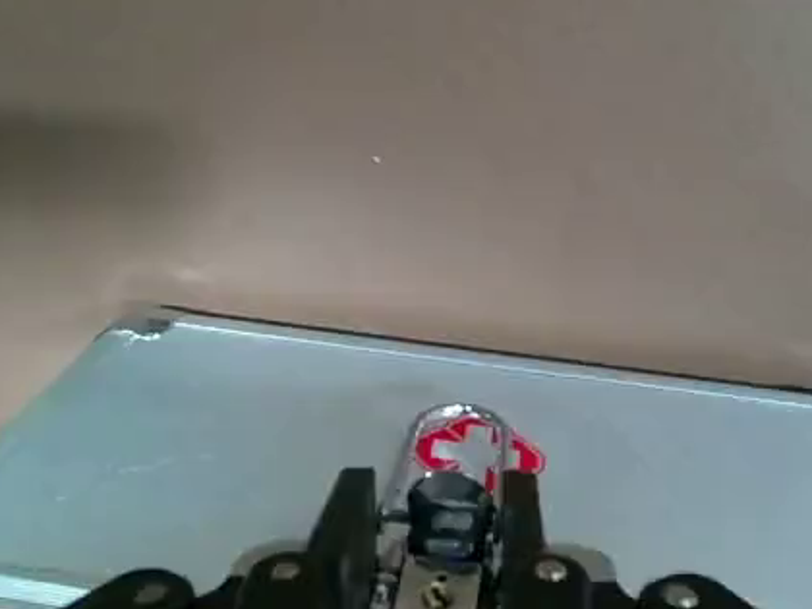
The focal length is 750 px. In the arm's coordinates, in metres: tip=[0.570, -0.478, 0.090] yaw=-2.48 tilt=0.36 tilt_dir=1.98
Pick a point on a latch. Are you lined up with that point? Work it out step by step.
Latch: pixel (441, 513)
Spot straight below the gripper: (441, 511)
Offset right in the picture ≈ 0.002 m
Offset up in the picture ≈ 0.009 m
Picture right, in the arm's axes = (cos(yaw), sin(yaw)) = (cos(-2.48), sin(-2.48)) = (-0.789, -0.614)
Picture up, in the arm's axes = (-sin(yaw), cos(yaw)) = (0.614, -0.789)
Move = offset right · picture right + offset up · picture up = 0.002 · (-0.789, -0.614) + 0.009 · (0.614, -0.789) = (0.004, -0.008) m
Target = tip + move = (0.570, -0.478) + (0.004, -0.008) = (0.574, -0.486) m
Length of the move = √(0.004² + (-0.008)²) = 0.009 m
Lined up (within 0.02 m)? 0.009 < 0.02, so yes
